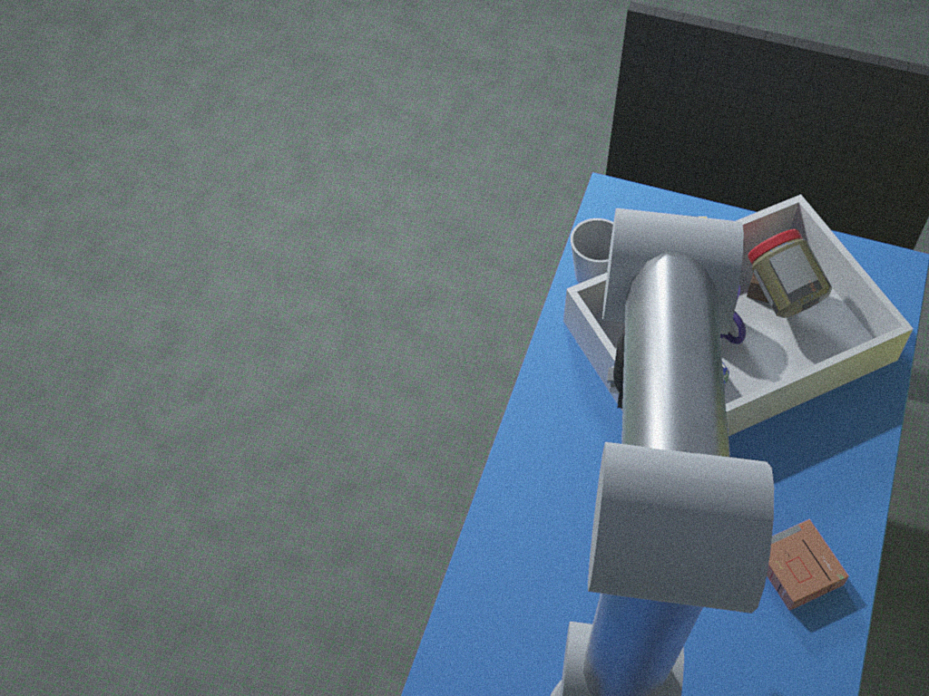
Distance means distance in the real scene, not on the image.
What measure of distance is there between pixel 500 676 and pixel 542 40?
1880mm

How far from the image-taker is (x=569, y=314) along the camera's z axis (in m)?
1.771

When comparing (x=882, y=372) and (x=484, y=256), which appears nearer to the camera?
(x=882, y=372)

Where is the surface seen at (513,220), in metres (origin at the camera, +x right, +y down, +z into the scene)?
(0.102, -0.269, 2.720)

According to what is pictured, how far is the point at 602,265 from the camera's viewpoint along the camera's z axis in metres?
1.772

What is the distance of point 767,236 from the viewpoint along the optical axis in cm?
186.8

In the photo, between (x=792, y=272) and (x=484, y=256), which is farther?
(x=484, y=256)

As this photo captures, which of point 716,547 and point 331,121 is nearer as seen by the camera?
point 716,547

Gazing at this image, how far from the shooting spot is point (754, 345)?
1778 millimetres

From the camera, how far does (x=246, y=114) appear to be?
2.894m

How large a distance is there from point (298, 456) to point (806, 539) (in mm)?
1095

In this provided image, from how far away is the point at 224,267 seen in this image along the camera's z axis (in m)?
2.650

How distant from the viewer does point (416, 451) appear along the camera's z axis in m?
2.406

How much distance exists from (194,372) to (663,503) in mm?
1751

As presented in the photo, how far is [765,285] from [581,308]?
0.825 feet

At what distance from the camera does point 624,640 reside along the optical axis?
1075 mm

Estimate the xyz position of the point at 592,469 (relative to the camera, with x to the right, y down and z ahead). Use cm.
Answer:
(16.7, 15.8, 167.3)
